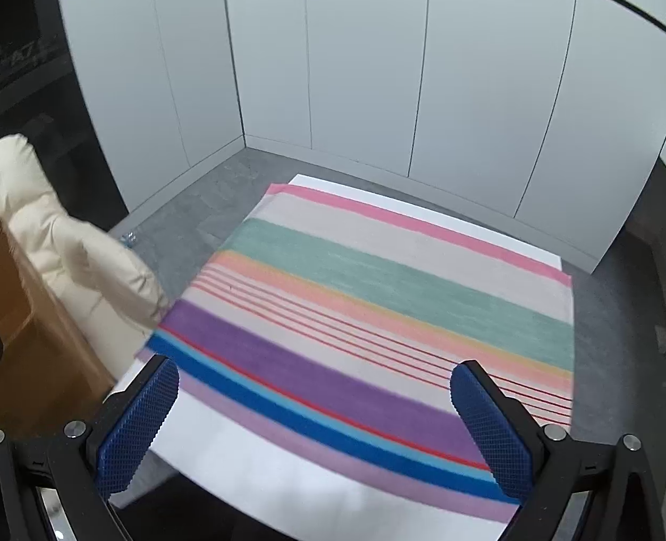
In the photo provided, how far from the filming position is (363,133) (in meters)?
1.25

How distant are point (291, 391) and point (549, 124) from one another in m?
1.10

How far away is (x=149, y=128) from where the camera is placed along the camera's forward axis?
1069 mm

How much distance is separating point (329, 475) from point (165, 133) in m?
1.36

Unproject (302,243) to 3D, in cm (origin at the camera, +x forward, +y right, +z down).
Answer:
(51.1, -4.7, -4.3)

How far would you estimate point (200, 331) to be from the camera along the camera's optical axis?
0.40 meters

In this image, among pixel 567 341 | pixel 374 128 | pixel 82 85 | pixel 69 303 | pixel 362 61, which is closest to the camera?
pixel 567 341

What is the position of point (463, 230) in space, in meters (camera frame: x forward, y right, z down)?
(0.537, 0.229, -0.068)

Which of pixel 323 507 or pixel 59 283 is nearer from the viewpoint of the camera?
pixel 323 507

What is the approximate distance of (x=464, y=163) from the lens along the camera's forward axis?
1120mm

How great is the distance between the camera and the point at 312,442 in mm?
317

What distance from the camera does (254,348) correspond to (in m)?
0.39

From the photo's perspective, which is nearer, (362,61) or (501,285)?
(501,285)

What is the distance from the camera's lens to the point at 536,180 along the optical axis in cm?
99.4

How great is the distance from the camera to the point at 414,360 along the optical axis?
384mm

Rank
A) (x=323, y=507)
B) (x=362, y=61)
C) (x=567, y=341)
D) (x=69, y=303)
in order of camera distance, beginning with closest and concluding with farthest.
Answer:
(x=323, y=507) → (x=567, y=341) → (x=69, y=303) → (x=362, y=61)

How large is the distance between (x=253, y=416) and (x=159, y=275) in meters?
0.91

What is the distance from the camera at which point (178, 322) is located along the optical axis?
40.9cm

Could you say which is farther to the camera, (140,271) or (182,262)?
(182,262)

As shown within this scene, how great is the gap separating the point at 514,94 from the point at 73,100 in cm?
146.4

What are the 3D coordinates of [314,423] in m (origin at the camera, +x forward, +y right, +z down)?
(0.332, -0.018, 0.168)

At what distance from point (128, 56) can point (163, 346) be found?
1.10 meters

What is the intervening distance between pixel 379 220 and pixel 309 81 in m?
0.96
